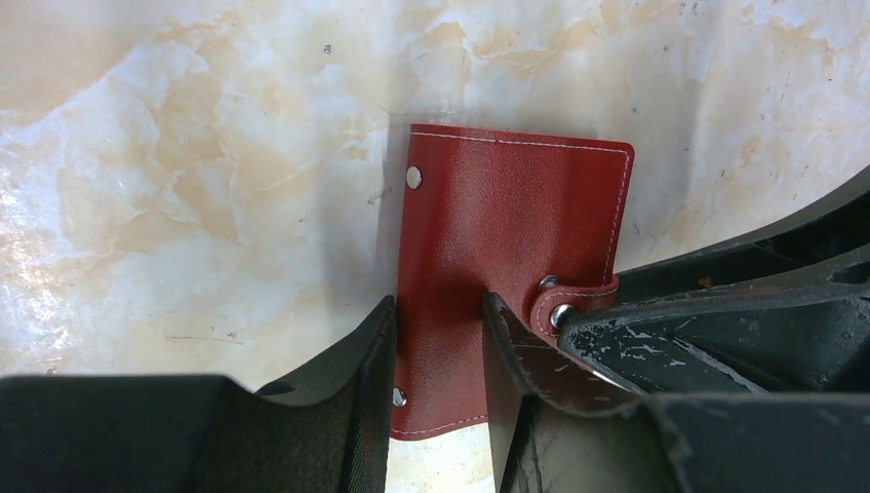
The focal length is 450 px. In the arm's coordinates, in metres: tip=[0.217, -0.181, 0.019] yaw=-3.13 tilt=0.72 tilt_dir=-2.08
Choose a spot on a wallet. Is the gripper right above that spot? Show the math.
Wallet: pixel (512, 216)
Where the gripper would land: (442, 304)
Error right in the picture: about 0.019 m
Error up in the picture: about 0.030 m
Picture right, in the arm's axes = (cos(yaw), sin(yaw)) = (cos(-3.13), sin(-3.13)) = (-1.000, -0.012)
Picture up, in the arm's axes = (-sin(yaw), cos(yaw)) = (0.012, -1.000)
Move = error right * picture right + error up * picture up = 0.019 * (-1.000, -0.012) + 0.030 * (0.012, -1.000) = (-0.019, -0.030) m
Target = tip + move = (0.217, -0.181) + (-0.019, -0.030) = (0.198, -0.211) m
Distance to move = sqrt((-0.019)^2 + (-0.030)^2) = 0.036 m
Lined up (within 0.02 m)? 0.036 >= 0.02, so no
